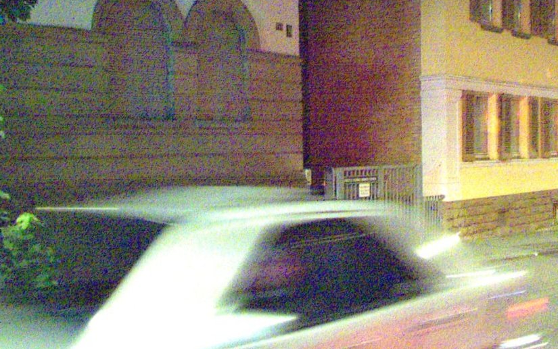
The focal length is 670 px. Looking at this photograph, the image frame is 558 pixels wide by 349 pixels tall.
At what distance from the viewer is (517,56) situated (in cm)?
1752

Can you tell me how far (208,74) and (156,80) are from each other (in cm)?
102

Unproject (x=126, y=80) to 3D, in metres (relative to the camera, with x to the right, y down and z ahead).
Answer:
(-2.13, -1.25, 9.12)

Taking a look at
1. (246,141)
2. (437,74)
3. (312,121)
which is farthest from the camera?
(312,121)

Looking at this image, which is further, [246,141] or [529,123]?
[529,123]

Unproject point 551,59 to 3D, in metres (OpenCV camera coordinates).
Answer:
(7.17, -2.95, 18.97)

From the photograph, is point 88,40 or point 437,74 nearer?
point 88,40

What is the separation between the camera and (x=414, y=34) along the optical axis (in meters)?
15.7

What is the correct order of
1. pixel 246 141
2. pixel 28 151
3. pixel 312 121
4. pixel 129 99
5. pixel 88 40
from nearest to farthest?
pixel 28 151
pixel 88 40
pixel 129 99
pixel 246 141
pixel 312 121

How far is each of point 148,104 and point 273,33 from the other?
275 centimetres

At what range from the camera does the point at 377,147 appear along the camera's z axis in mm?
16499

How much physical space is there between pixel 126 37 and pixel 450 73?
27.3 feet

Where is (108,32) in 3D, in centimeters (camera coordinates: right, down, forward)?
(-227, -180, 868)

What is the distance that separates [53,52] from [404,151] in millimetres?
9694

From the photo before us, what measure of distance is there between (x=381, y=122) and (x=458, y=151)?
189cm

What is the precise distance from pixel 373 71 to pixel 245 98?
6.39 m

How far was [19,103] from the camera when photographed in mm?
7803

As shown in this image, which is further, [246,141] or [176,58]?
[246,141]

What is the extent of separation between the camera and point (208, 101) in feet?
33.7

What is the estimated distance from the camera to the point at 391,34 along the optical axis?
52.7 feet

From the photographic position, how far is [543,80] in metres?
18.6

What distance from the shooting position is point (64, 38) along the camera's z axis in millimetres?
8254

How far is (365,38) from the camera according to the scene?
16556 mm
